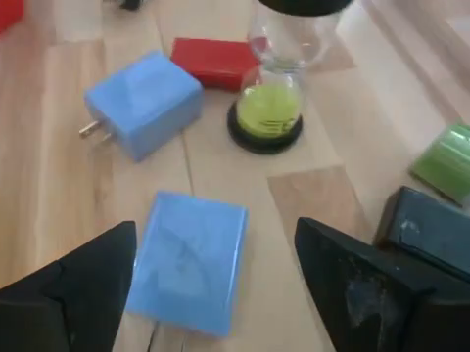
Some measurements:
is the red block at pixel (215, 60) farther from the camera than the sand timer or closer? one word please
farther
I need the sand timer at the red block at pixel (215, 60). Do I move it left or right in the picture?
left
With the light-blue block at pixel (144, 102) as reference, answer right or left: where is the sand timer in the image?
right
From what you can see on screen, is the light-blue block at pixel (144, 102) up or down from the sand timer?
down
i need to know: does the sand timer go farther from the camera or closer to the camera when it's moved to the light-blue block at pixel (144, 102)?
farther
